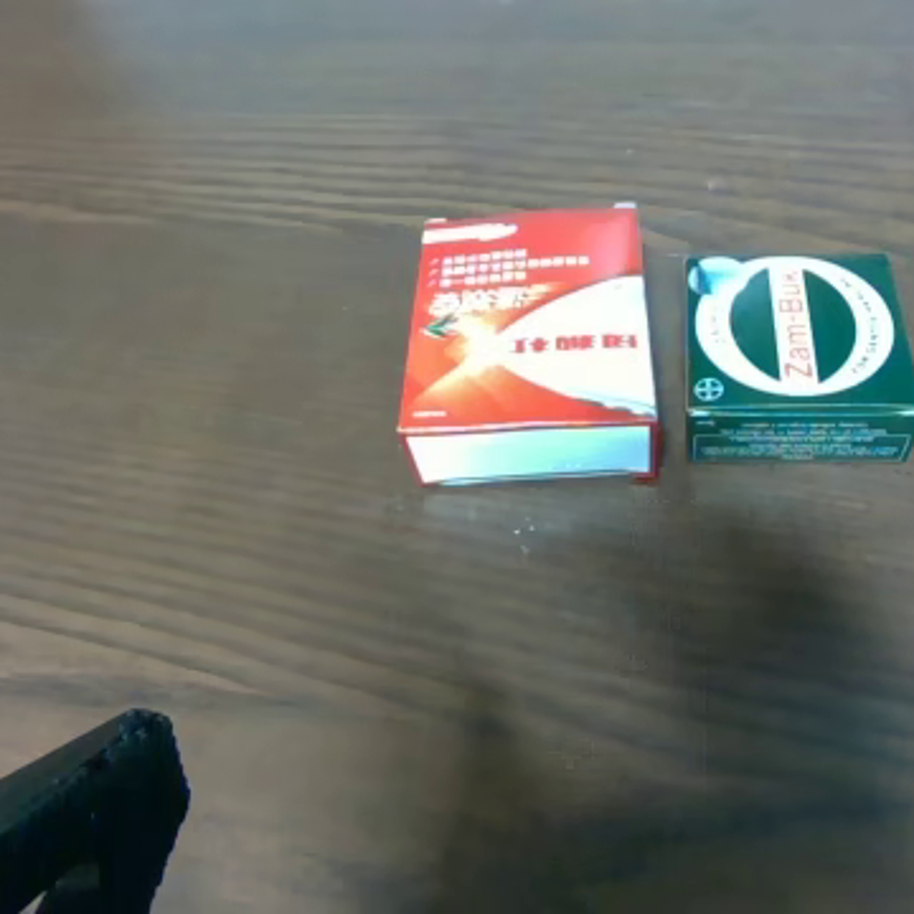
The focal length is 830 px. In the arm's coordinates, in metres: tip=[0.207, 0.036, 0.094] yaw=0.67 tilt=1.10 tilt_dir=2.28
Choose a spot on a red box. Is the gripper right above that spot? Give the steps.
Red box: pixel (531, 404)
Where the gripper would land: (586, 899)
Gap right in the image ≈ -0.011 m
Gap up in the image ≈ 0.117 m
Image right, in the arm's axes = (cos(yaw), sin(yaw)) = (cos(0.67), sin(0.67)) = (0.784, 0.621)
Image up, in the arm's axes = (-sin(yaw), cos(yaw)) = (-0.621, 0.784)
Move = gap right * image right + gap up * image up = -0.011 * (0.784, 0.621) + 0.117 * (-0.621, 0.784) = (-0.081, 0.085) m
New position = tip + move = (0.207, 0.036) + (-0.081, 0.085) = (0.126, 0.121) m
Distance to move = sqrt((-0.081)^2 + 0.085^2) = 0.117 m
Lined up (within 0.02 m)? 0.117 >= 0.02, so no
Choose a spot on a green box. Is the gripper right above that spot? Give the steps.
Green box: pixel (803, 377)
Where the gripper would land: (586, 899)
Gap right in the image ≈ 0.064 m
Gap up in the image ≈ 0.124 m
Image right, in the arm's axes = (cos(yaw), sin(yaw)) = (cos(0.67), sin(0.67)) = (0.784, 0.621)
Image up, in the arm's axes = (-sin(yaw), cos(yaw)) = (-0.621, 0.784)
Move = gap right * image right + gap up * image up = 0.064 * (0.784, 0.621) + 0.124 * (-0.621, 0.784) = (-0.027, 0.137) m
New position = tip + move = (0.207, 0.036) + (-0.027, 0.137) = (0.180, 0.173) m
Distance to move = sqrt((-0.027)^2 + 0.137^2) = 0.140 m
Lined up (within 0.02 m)? 0.140 >= 0.02, so no
